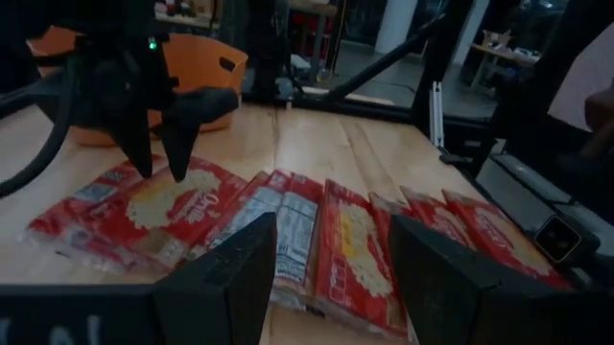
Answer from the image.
Suppose you trimmed away the right half of the picture. Would most of the red packet near (500, 240) remain?
no
Suppose the right side of the image were blacked out. Would the popcorn bag near (154, 218) be hidden?
no
